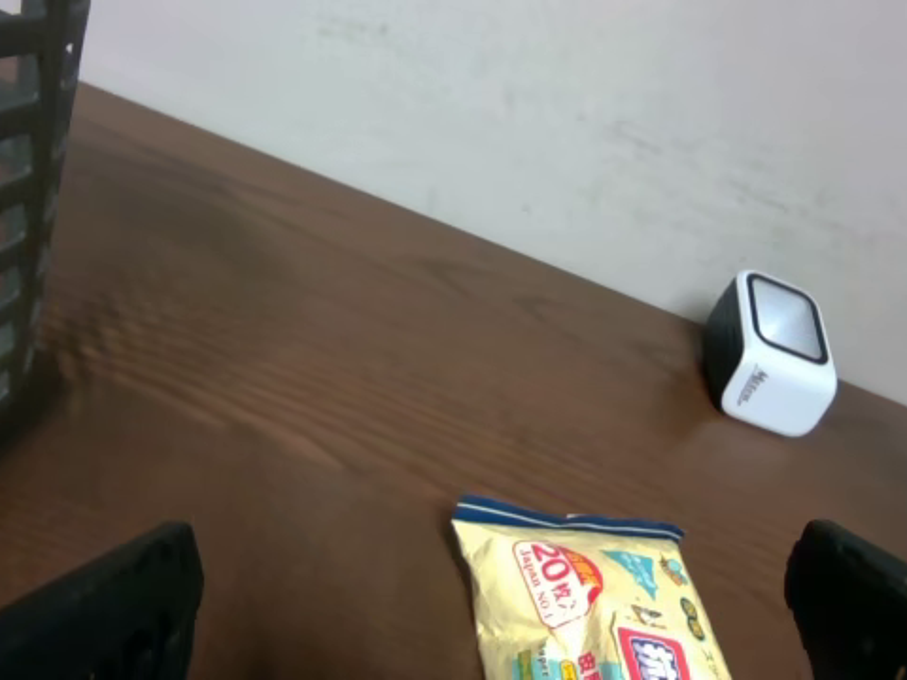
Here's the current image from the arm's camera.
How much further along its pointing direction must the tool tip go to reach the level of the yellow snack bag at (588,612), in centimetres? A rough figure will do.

11 centimetres

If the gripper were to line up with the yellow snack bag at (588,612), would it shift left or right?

Right

